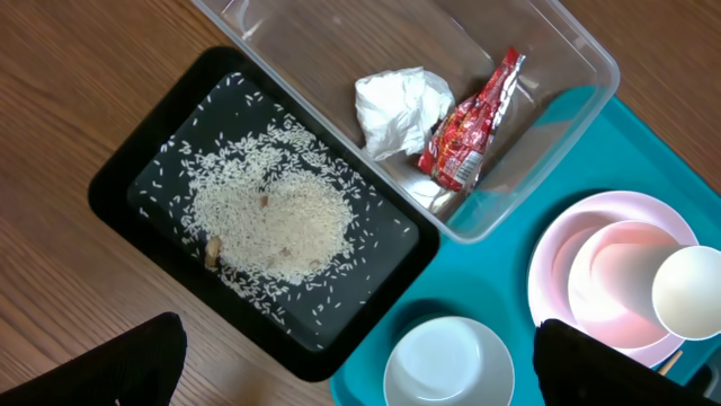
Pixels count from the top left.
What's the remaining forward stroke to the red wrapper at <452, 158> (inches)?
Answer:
~10.2 in
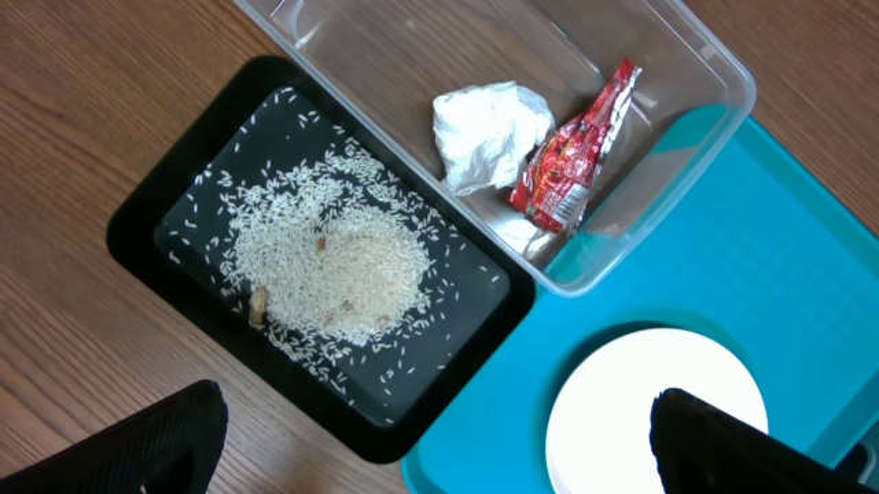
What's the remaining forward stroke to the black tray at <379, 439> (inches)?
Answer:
~7.1 in
